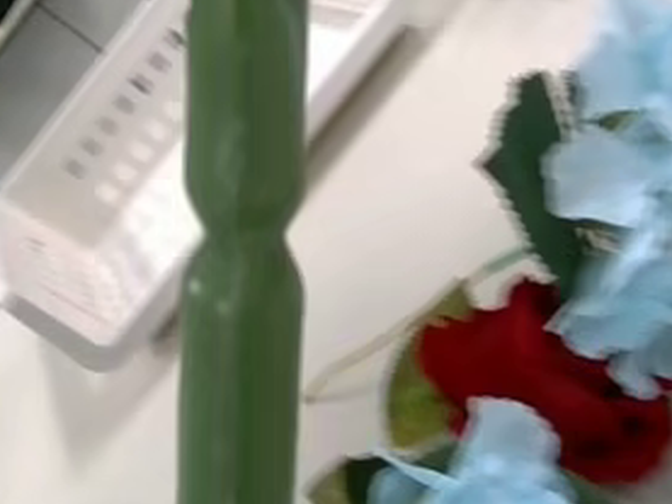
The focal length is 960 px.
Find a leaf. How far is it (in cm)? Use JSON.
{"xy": [527, 127], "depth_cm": 30.6}
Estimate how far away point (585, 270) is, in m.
0.307
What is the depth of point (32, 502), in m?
0.695
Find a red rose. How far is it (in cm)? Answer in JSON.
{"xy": [600, 430], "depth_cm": 30.8}
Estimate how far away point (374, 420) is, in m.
0.458
